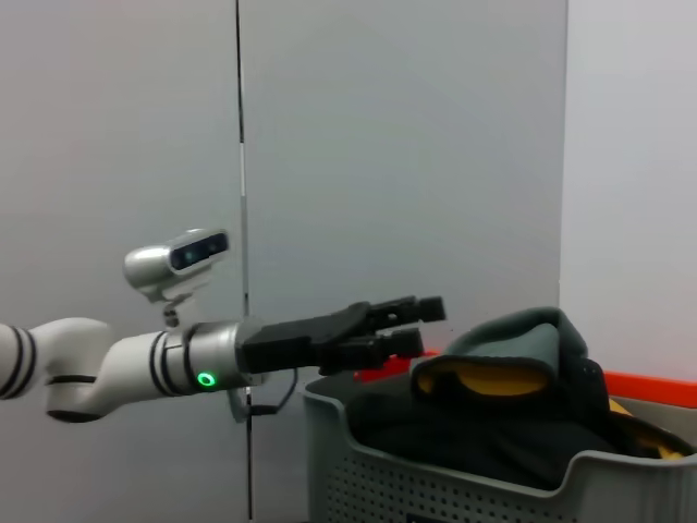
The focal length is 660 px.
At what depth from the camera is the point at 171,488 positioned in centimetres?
70.0

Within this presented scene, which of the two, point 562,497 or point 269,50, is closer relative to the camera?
point 562,497

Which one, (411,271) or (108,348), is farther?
(411,271)

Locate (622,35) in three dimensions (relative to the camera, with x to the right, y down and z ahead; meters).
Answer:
(0.284, -0.243, 0.710)

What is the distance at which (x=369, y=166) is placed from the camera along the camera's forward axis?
2.411 feet

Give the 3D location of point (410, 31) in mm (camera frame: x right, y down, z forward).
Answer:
(60, -259, 739)

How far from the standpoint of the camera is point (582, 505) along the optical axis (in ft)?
1.451

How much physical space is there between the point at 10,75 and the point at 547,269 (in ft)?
2.016

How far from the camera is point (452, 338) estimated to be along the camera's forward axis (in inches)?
30.60

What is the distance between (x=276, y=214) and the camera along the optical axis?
711 millimetres

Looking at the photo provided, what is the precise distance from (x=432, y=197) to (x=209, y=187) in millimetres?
250

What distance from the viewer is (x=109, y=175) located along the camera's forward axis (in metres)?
0.666

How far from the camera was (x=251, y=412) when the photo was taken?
71.6 centimetres

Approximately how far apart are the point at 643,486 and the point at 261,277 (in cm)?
42.3

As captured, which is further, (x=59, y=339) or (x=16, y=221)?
(x=16, y=221)

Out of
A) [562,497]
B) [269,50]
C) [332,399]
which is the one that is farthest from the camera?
[269,50]

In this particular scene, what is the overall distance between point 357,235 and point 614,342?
0.307 metres

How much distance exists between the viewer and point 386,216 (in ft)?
2.438

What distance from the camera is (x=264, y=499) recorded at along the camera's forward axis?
2.413 feet

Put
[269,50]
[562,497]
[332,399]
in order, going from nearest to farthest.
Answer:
1. [562,497]
2. [332,399]
3. [269,50]

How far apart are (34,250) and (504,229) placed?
50.8 centimetres

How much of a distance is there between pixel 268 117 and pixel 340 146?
0.274 feet

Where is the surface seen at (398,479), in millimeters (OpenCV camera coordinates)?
(33, 171, 522)
